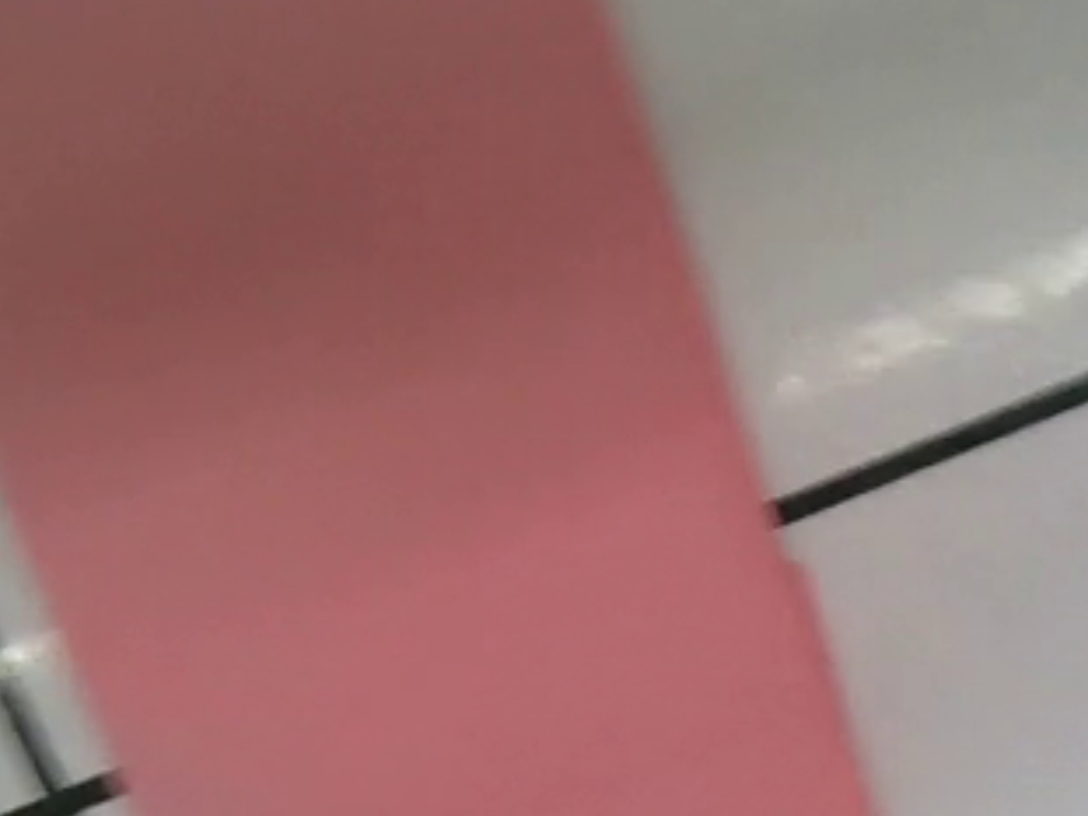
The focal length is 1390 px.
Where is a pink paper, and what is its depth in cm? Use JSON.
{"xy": [281, 218], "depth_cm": 18.6}
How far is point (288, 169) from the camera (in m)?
0.185
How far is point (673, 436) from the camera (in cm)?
19.2
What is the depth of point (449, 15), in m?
0.183
